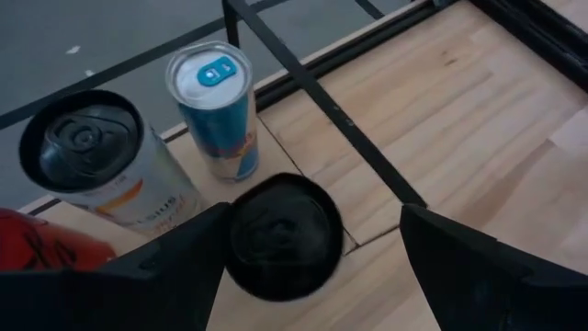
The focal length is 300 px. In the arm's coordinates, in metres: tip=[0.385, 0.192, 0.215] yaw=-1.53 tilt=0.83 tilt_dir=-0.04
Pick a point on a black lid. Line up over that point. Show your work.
Black lid: at (80, 141)
Spot straight below the gripper: (317, 231)
Error right in the picture ≈ -0.109 m
Error up in the picture ≈ 0.041 m
Picture right, in the arm's axes = (cos(yaw), sin(yaw)) = (cos(-1.53), sin(-1.53)) = (0.041, -0.999)
Picture up, in the arm's axes = (-sin(yaw), cos(yaw)) = (0.999, 0.041)
Move = error right · picture right + error up · picture up = -0.109 · (0.041, -0.999) + 0.041 · (0.999, 0.041) = (0.036, 0.111) m
Goal = tip + move = (0.385, 0.192) + (0.036, 0.111) = (0.421, 0.303) m
Length of the move = √(0.036² + 0.111²) = 0.117 m
Lined up before moving (within 0.02 m)? 0.117 ≥ 0.02, so no
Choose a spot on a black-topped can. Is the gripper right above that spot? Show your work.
Black-topped can: at (96, 157)
Spot straight below the gripper: (317, 231)
Error right in the picture ≈ -0.101 m
Error up in the picture ≈ 0.033 m
Picture right, in the arm's axes = (cos(yaw), sin(yaw)) = (cos(-1.53), sin(-1.53)) = (0.041, -0.999)
Picture up, in the arm's axes = (-sin(yaw), cos(yaw)) = (0.999, 0.041)
Move = error right · picture right + error up · picture up = -0.101 · (0.041, -0.999) + 0.033 · (0.999, 0.041) = (0.029, 0.102) m
Goal = tip + move = (0.385, 0.192) + (0.029, 0.102) = (0.414, 0.294) m
Length of the move = √(0.029² + 0.102²) = 0.106 m
Lined up (within 0.02 m)? 0.106 ≥ 0.02, so no
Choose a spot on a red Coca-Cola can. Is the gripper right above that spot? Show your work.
Red Coca-Cola can: at (41, 246)
Spot straight below the gripper: (317, 231)
Error right in the picture ≈ -0.151 m
Error up in the picture ≈ 0.004 m
Picture right, in the arm's axes = (cos(yaw), sin(yaw)) = (cos(-1.53), sin(-1.53)) = (0.041, -0.999)
Picture up, in the arm's axes = (-sin(yaw), cos(yaw)) = (0.999, 0.041)
Move = error right · picture right + error up · picture up = -0.151 · (0.041, -0.999) + 0.004 · (0.999, 0.041) = (-0.002, 0.151) m
Goal = tip + move = (0.385, 0.192) + (-0.002, 0.151) = (0.383, 0.343) m
Length of the move = √((-0.002)² + 0.151²) = 0.151 m
Lined up (within 0.02 m)? 0.151 ≥ 0.02, so no
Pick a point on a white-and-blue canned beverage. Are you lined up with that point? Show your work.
White-and-blue canned beverage: at (209, 74)
Spot straight below the gripper: (317, 231)
Error right in the picture ≈ -0.061 m
Error up in the picture ≈ 0.103 m
Picture right, in the arm's axes = (cos(yaw), sin(yaw)) = (cos(-1.53), sin(-1.53)) = (0.041, -0.999)
Picture up, in the arm's axes = (-sin(yaw), cos(yaw)) = (0.999, 0.041)
Move = error right · picture right + error up · picture up = -0.061 · (0.041, -0.999) + 0.103 · (0.999, 0.041) = (0.100, 0.065) m
Goal = tip + move = (0.385, 0.192) + (0.100, 0.065) = (0.485, 0.257) m
Length of the move = √(0.100² + 0.065²) = 0.119 m
Lined up (within 0.02 m)? 0.119 ≥ 0.02, so no
